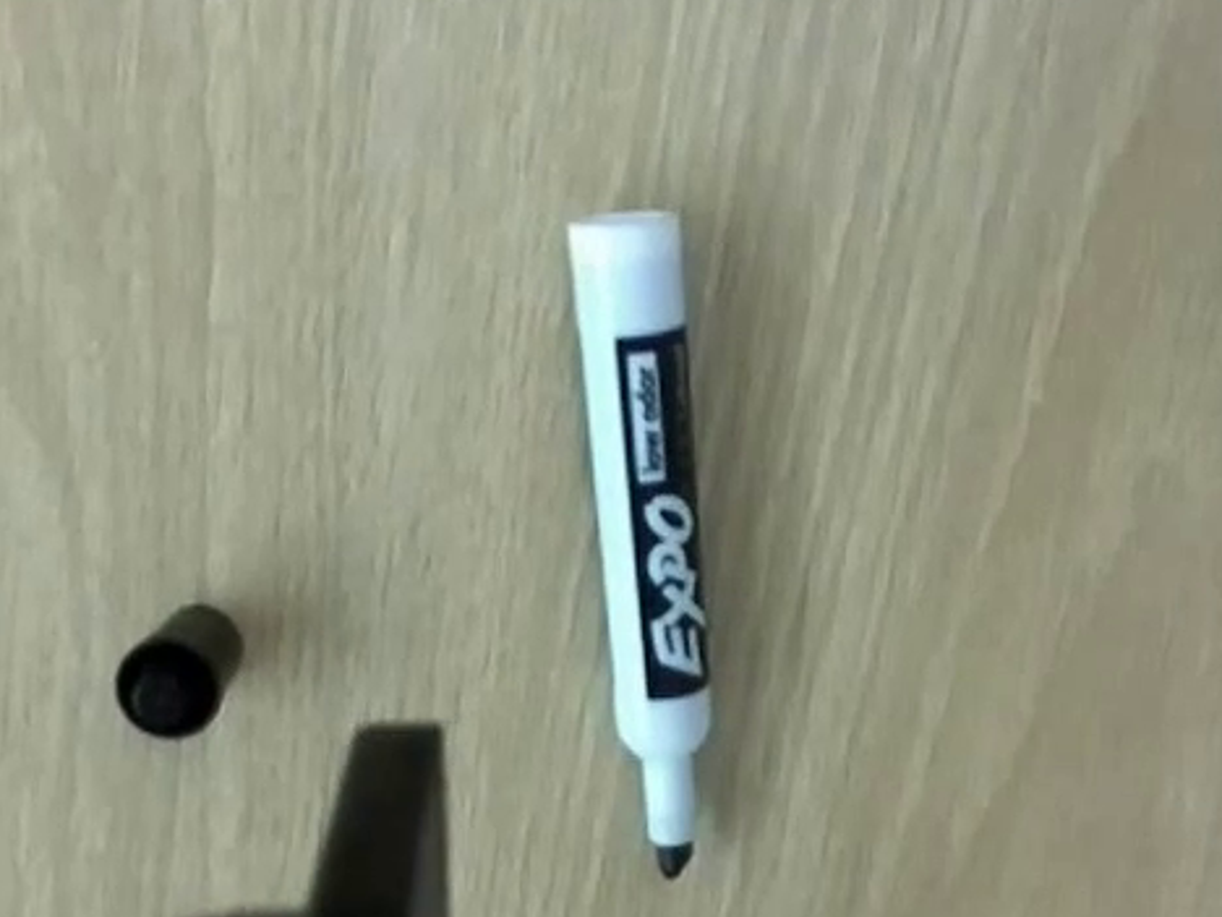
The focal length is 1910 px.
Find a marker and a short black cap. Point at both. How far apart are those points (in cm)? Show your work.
Marker: at (633, 241), depth ≈ 31.1 cm
Short black cap: at (178, 664), depth ≈ 32.7 cm
Difference in the image plane ≈ 10.4 cm
Depth difference = 32.7 - 31.1 = 1.6 cm
Straight-line distance = √(difference in the image plane² + depth difference²) = √(10.4² + 1.6²) = 10.5 cm
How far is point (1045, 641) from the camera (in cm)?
34.5
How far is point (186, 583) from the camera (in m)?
0.349
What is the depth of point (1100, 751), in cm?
35.2
